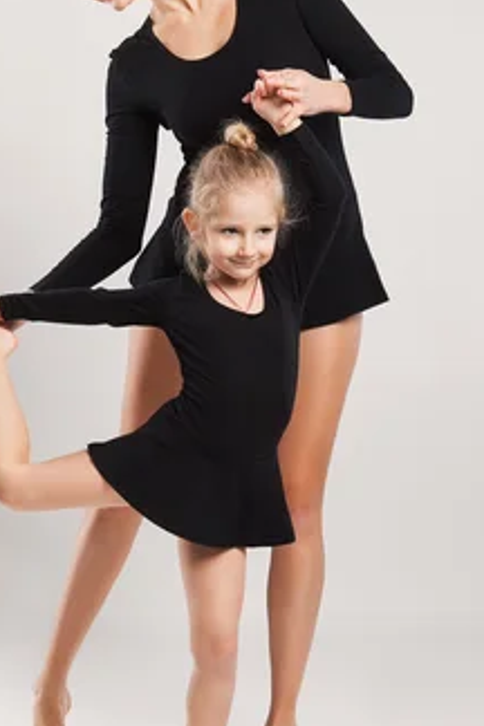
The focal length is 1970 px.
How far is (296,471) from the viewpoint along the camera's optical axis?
347 centimetres

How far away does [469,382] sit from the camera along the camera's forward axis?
5114mm

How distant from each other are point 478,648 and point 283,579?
88 cm

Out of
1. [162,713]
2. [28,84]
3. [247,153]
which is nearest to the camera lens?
[247,153]

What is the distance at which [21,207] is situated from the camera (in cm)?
493

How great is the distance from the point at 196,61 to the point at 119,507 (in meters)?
0.79

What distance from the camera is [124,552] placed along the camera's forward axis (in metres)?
3.55

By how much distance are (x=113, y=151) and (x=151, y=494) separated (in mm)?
678

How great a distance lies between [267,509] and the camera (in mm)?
3190

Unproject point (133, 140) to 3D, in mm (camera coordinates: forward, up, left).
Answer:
(3455, 392, 191)

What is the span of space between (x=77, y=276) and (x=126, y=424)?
0.29 m

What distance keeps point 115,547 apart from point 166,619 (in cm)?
94

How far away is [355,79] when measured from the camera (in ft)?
10.8

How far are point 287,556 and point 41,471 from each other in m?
0.57

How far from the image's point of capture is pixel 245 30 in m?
3.29

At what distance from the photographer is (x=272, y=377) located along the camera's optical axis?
3163 mm

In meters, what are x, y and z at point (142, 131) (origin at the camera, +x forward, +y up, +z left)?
(3.46, 0.41, 0.18)

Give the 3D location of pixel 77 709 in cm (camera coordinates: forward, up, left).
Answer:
(386, -68, 32)

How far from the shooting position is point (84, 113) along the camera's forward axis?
4.93m

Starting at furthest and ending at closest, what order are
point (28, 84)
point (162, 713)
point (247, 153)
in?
1. point (28, 84)
2. point (162, 713)
3. point (247, 153)

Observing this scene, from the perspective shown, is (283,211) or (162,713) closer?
(283,211)
